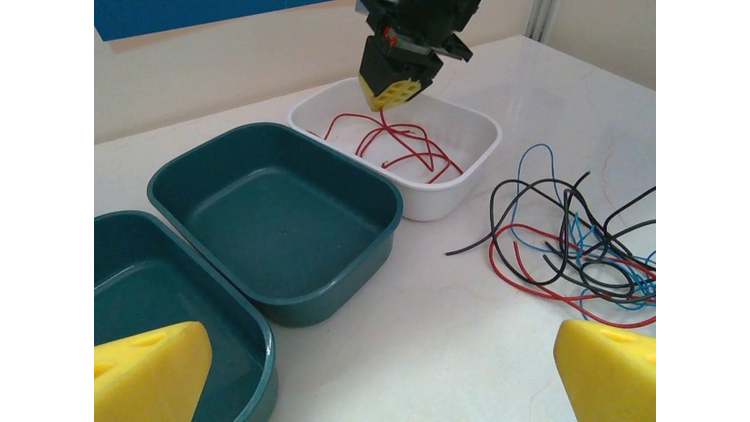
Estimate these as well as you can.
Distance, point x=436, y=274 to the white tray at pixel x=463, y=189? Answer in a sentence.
The estimated distance from the white tray at pixel x=463, y=189 to point x=436, y=274 is 94 millimeters.

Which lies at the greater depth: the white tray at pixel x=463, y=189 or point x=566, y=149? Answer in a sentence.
In terms of distance to the camera, between the white tray at pixel x=463, y=189 and point x=566, y=149 the larger belongs to point x=566, y=149.

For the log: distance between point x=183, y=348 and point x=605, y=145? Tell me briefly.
Going straight from point x=183, y=348 to point x=605, y=145 covers 547 millimeters.

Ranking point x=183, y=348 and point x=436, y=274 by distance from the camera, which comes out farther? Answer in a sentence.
Between point x=183, y=348 and point x=436, y=274, the one lying at greater depth is point x=436, y=274.

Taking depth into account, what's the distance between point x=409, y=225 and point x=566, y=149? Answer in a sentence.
The direct distance between point x=409, y=225 and point x=566, y=149 works out to 261 millimeters.

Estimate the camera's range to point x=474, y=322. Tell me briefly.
In camera coordinates, point x=474, y=322 has a depth of 298 millimeters.

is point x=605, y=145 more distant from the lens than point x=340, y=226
yes

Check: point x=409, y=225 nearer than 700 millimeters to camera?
yes

